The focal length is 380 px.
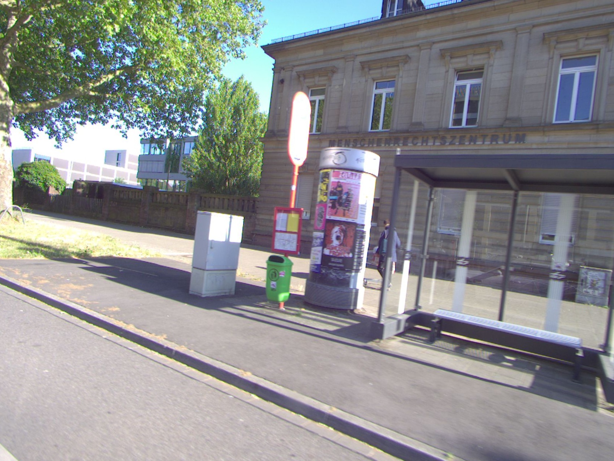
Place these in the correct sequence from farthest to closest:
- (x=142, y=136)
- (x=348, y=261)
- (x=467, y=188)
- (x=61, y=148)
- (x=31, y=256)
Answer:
1. (x=61, y=148)
2. (x=142, y=136)
3. (x=31, y=256)
4. (x=348, y=261)
5. (x=467, y=188)

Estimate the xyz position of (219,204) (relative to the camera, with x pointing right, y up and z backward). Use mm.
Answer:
(-4835, 1392, -21440)

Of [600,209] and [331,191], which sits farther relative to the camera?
[600,209]

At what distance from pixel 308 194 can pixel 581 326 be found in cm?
1237

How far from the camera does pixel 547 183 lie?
17.2ft

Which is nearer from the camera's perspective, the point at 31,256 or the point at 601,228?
the point at 31,256

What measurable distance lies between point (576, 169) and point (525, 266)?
9.68 m

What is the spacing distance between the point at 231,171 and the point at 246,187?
255 cm

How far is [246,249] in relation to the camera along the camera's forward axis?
673 inches

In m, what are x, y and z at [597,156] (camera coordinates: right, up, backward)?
(2.93, 0.72, -3.65)

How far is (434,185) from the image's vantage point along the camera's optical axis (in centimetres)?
617

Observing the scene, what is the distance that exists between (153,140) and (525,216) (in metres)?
21.4

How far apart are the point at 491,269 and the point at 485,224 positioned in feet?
4.95

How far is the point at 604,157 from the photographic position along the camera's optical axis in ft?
11.8

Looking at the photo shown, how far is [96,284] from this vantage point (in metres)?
7.15

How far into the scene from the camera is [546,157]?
12.8 ft

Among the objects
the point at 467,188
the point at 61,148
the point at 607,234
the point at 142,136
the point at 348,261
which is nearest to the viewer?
the point at 467,188

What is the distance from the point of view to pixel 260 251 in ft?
55.6

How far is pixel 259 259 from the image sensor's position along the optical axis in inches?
542

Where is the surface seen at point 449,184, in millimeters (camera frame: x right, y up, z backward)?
(2319, 708, -6018)

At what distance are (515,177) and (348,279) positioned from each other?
3067 millimetres

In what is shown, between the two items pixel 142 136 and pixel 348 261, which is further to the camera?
pixel 142 136

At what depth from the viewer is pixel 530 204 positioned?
12201 millimetres
